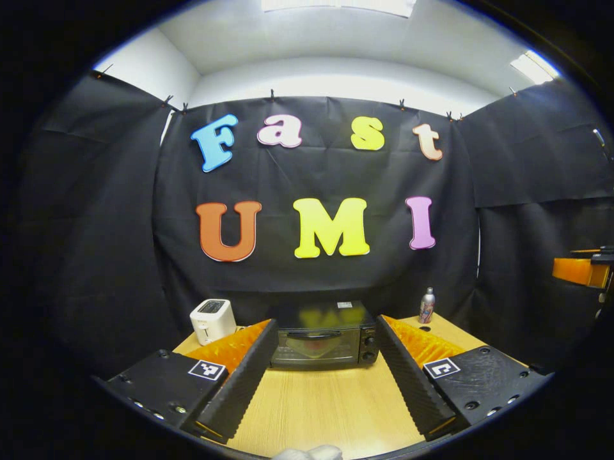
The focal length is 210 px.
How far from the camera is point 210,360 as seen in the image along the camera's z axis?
7.7cm

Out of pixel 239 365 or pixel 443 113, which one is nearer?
pixel 239 365

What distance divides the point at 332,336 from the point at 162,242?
32.79 inches

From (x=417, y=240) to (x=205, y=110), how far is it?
4.566 feet

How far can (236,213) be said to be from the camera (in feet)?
2.831

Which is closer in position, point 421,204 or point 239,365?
point 239,365

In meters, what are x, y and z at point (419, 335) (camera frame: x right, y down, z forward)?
(0.067, 0.074, 0.096)

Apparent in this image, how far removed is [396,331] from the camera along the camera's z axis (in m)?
0.108

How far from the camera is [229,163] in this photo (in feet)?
2.872

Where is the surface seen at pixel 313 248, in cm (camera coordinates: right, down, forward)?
(2.8, 8.8, 86.1)

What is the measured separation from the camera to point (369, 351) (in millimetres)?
428

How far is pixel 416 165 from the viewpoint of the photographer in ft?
2.967

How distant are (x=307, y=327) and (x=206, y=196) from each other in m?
0.758

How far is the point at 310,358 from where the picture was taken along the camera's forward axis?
0.463 m

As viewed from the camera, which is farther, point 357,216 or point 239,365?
point 357,216

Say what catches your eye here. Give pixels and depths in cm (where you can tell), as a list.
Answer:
- table (330,409)
- toaster (213,321): 54.4 cm
- electric oven (323,335): 43.9 cm

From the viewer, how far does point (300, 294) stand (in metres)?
0.828

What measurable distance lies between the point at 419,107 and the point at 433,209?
30.98 inches
